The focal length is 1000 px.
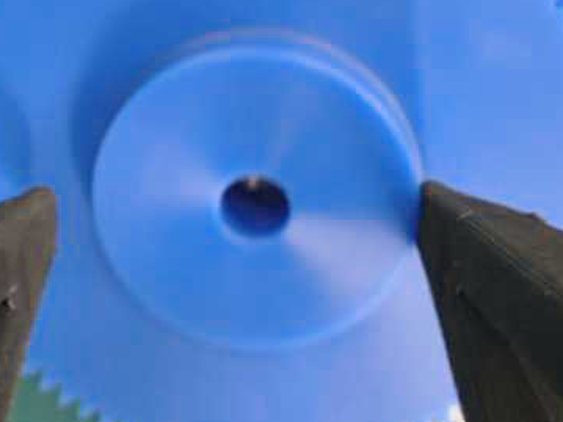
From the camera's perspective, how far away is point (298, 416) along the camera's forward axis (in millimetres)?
179

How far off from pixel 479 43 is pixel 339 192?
0.114ft

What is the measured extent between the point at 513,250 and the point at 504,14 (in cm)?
5.7

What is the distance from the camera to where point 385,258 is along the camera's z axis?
6.32 inches

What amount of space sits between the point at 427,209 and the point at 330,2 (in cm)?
3.6

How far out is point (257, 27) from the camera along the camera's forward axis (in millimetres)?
156

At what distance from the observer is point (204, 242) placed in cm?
16.2

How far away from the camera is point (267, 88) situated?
0.490 feet

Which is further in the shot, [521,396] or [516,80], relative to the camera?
[516,80]

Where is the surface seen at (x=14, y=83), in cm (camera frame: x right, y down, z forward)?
(-4.3, -2.0, 16.0)

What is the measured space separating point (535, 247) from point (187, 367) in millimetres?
76

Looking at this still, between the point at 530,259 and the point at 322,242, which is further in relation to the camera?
the point at 322,242

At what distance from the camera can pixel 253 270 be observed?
0.538ft

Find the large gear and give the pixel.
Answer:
(248,187)

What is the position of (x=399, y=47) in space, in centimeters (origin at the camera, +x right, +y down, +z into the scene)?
(1.9, -2.6, 16.1)

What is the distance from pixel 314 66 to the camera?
0.149 meters

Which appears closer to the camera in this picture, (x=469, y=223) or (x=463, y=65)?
(x=469, y=223)

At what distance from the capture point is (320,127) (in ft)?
0.497
